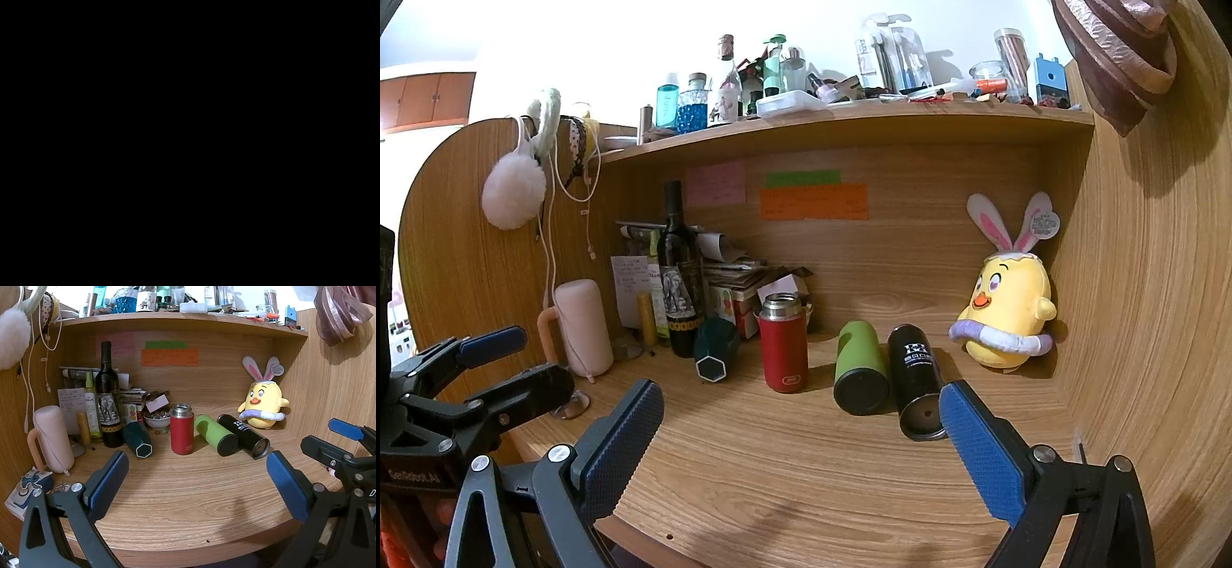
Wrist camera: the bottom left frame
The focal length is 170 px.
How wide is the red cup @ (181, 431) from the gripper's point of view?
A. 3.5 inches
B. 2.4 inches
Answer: B
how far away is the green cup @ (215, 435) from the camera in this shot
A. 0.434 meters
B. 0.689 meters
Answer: A
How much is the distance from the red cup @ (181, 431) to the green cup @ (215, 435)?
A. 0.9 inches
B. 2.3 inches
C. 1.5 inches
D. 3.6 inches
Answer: D
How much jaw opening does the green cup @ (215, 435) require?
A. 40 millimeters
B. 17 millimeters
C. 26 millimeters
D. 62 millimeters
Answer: D
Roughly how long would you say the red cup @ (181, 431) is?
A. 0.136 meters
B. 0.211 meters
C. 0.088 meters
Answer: A
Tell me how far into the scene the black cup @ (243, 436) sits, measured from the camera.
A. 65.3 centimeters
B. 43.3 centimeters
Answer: B
